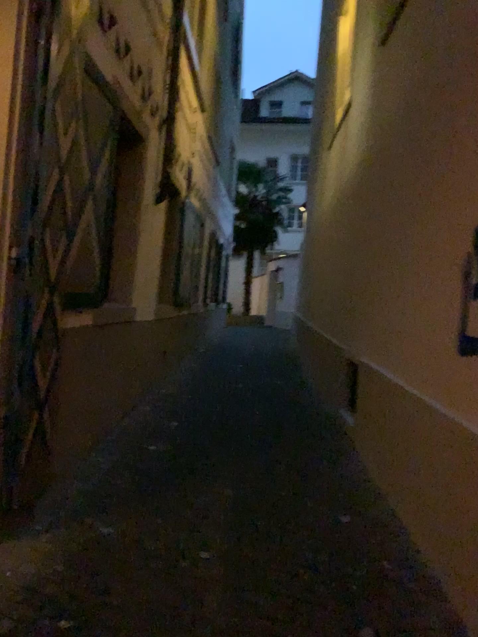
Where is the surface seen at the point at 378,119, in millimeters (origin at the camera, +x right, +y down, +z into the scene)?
(1215, -1663, 4562)

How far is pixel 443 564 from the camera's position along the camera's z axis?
2410 millimetres

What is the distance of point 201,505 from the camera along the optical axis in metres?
3.21

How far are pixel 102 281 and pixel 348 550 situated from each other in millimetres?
2419

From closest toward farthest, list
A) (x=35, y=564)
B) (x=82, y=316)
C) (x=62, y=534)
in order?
(x=35, y=564), (x=62, y=534), (x=82, y=316)

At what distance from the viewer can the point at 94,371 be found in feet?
12.6

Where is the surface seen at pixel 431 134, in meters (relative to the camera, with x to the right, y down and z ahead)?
(1.14, -1.05, 3.11)

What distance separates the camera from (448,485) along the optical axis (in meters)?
2.39

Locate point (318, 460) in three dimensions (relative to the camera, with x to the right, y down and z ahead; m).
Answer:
(0.62, 1.15, 4.06)

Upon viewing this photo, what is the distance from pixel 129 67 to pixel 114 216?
1.18m

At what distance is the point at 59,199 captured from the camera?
8.58 ft

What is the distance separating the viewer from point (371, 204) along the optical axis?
4617 millimetres

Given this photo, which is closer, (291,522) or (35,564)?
(35,564)

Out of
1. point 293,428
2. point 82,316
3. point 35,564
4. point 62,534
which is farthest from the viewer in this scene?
point 293,428

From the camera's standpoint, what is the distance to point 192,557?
259 cm

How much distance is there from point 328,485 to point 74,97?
2822 mm

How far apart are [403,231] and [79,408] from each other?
8.16ft

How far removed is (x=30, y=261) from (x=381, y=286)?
263 cm

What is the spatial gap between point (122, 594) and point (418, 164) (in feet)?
9.52

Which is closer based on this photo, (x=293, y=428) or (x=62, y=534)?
(x=62, y=534)

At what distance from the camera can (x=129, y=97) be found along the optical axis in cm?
416

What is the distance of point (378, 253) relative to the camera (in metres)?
4.23

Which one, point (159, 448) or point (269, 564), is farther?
point (159, 448)
